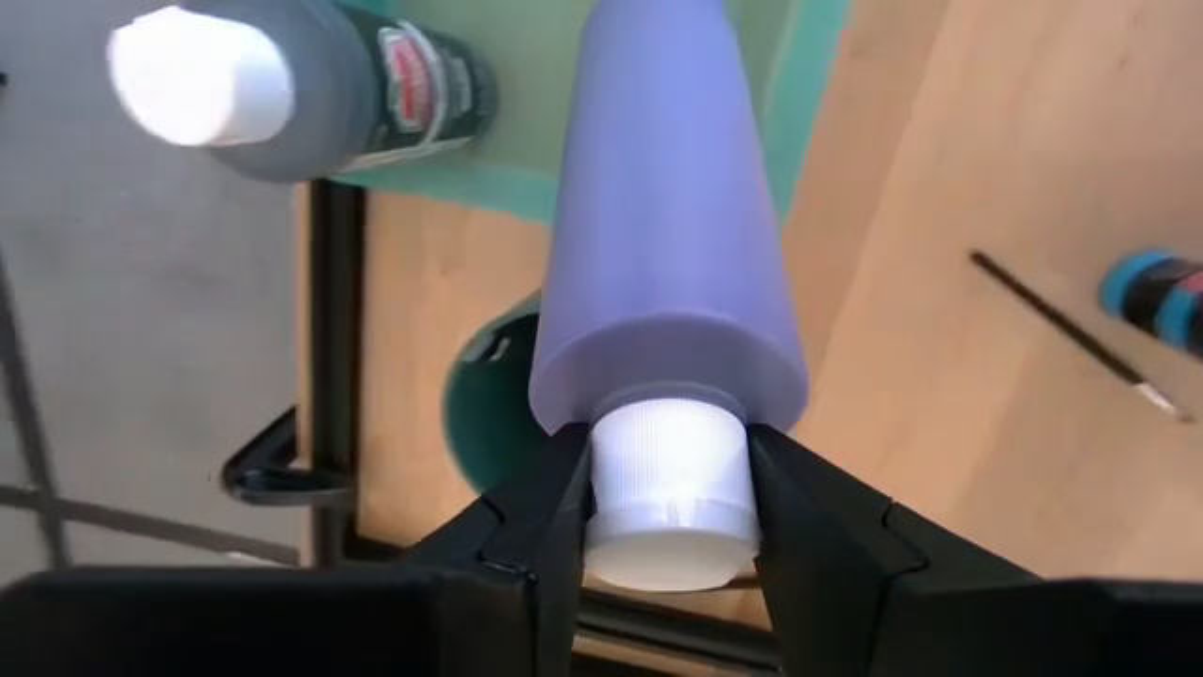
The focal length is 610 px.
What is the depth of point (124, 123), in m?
1.142
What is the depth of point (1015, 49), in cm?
24.8
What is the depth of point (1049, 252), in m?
0.275
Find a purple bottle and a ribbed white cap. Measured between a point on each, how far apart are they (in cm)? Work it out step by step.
Purple bottle: at (670, 365), depth ≈ 10.0 cm
Ribbed white cap: at (673, 527), depth ≈ 8.3 cm
Difference in the image plane ≈ 2.2 cm
Depth difference = 10.0 - 8.3 = 1.7 cm
Distance = √(difference in the image plane² + depth difference²) = √(2.2² + 1.7²) = 2.8 cm
